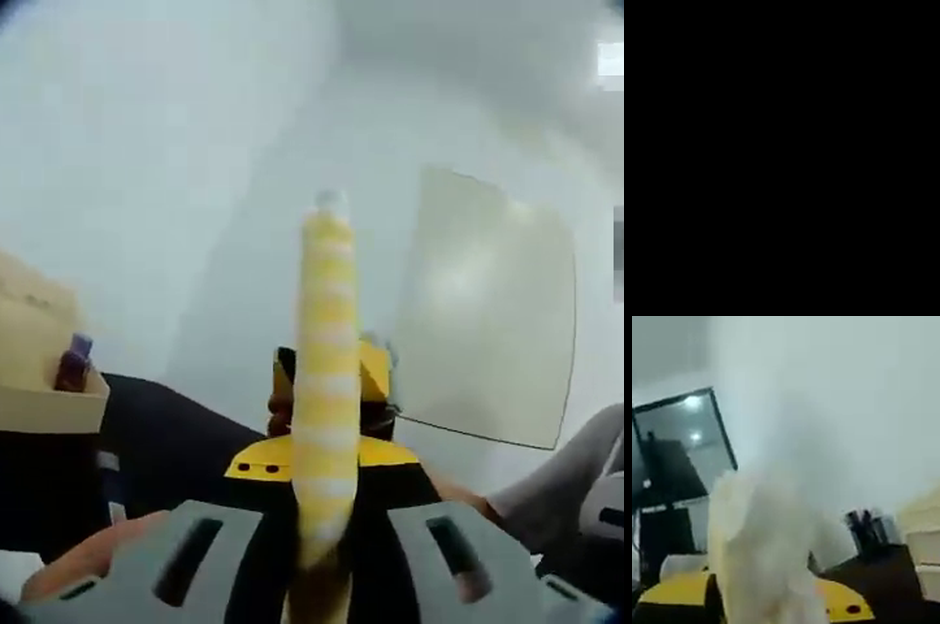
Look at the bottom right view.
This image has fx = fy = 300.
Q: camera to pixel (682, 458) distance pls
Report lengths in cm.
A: 149.6
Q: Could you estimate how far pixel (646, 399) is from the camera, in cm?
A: 255.5
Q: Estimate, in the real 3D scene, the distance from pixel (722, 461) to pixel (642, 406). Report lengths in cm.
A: 95.6
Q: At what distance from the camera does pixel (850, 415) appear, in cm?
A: 84.0
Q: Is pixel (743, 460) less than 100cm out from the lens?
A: no
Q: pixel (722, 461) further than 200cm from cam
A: yes
